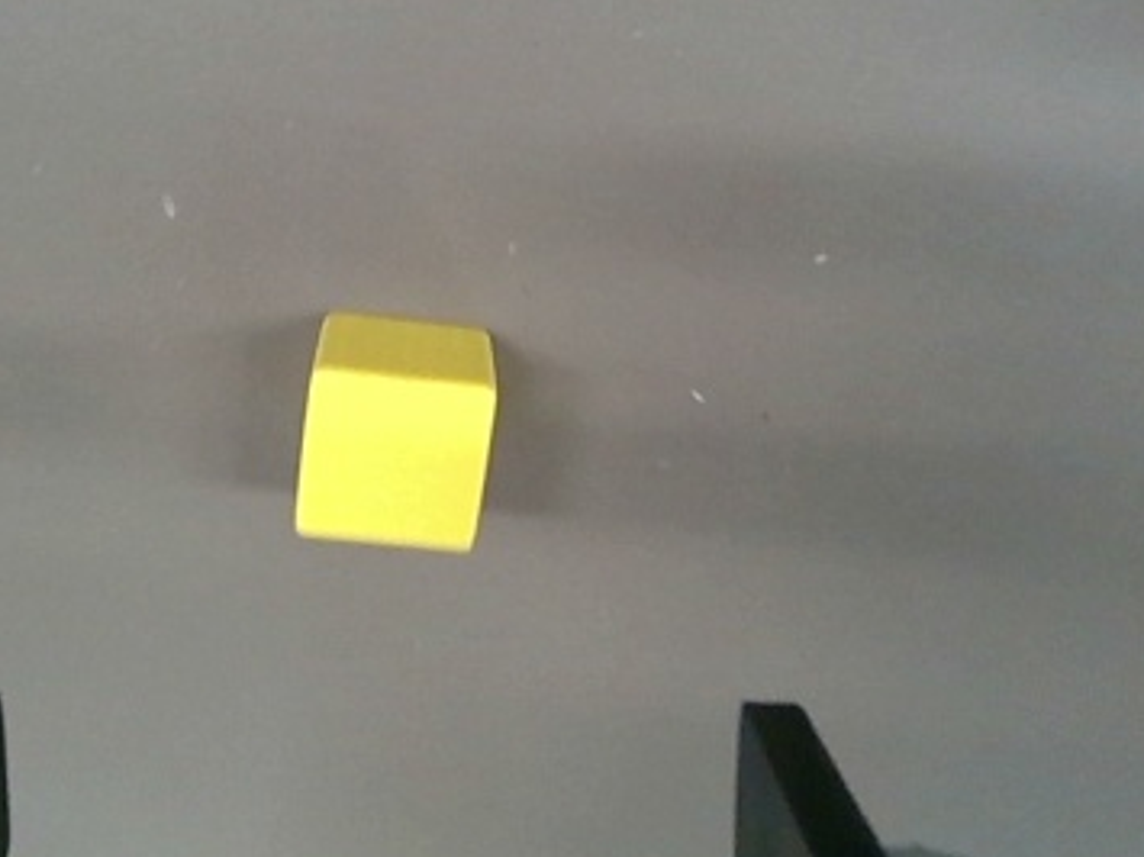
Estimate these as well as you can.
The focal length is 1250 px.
To grasp the block at (x=397, y=433), the gripper must open about 5.1 centimetres.
